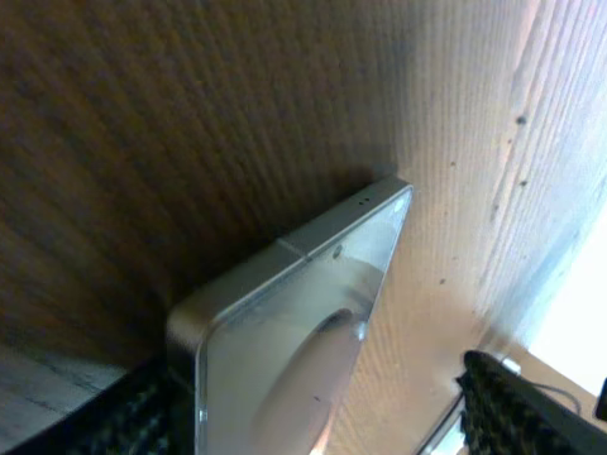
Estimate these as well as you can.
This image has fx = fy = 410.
[INFO] lens-to-point 572,295 distance: 79 centimetres
[INFO] point 309,185 ↔ point 20,310 distance: 6 centimetres
[INFO] line length point 213,345 to point 563,110: 22 centimetres
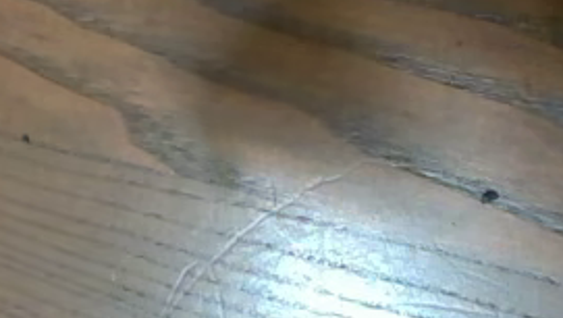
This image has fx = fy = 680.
[INFO] lens-to-point 55,119 distance: 15 centimetres
[INFO] point 312,152 ↔ point 462,213 distance: 3 centimetres
[INFO] line length point 443,44 to point 424,198: 3 centimetres
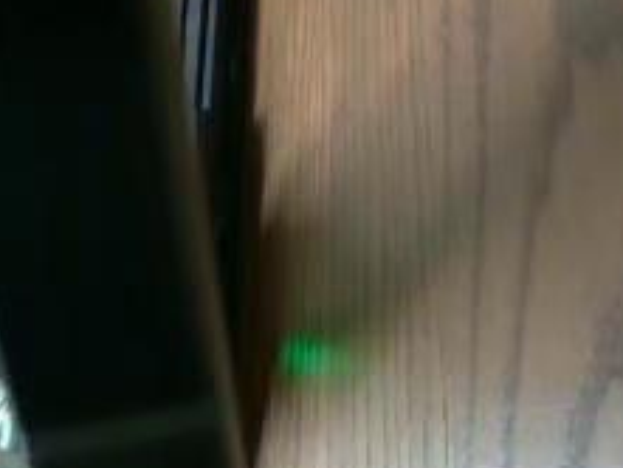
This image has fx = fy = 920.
[INFO] lens-to-point 325,427 distance: 32 centimetres
[INFO] point 291,390 ↔ point 483,142 distance: 11 centimetres
[INFO] line length point 604,12 to point 207,100: 19 centimetres
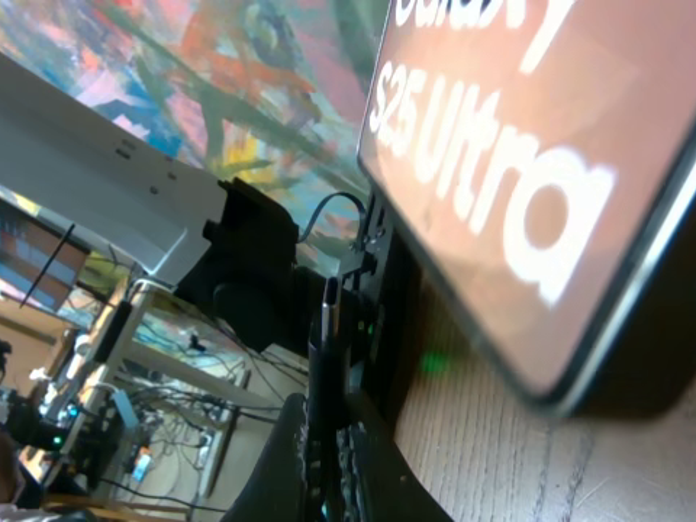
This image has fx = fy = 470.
[INFO] lens-to-point 239,190 distance: 31 centimetres
[INFO] point 115,456 ↔ point 202,498 distance: 138 centimetres
[INFO] line length point 253,137 to point 196,193: 86 centimetres
